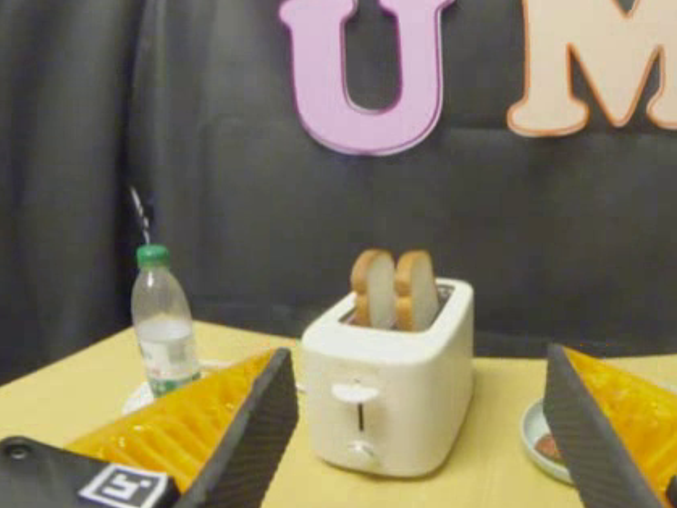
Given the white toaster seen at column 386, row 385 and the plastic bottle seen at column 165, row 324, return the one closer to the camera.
That would be the white toaster.
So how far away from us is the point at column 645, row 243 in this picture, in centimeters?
That's 66.4 cm.
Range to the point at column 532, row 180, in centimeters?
It's 70.9 cm away.
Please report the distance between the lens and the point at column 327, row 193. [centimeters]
The camera is 84.6 cm from the point at column 327, row 193.
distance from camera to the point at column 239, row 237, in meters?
Close to 0.935 m.
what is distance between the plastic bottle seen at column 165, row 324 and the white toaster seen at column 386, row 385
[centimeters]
My estimate is 24.1 cm.
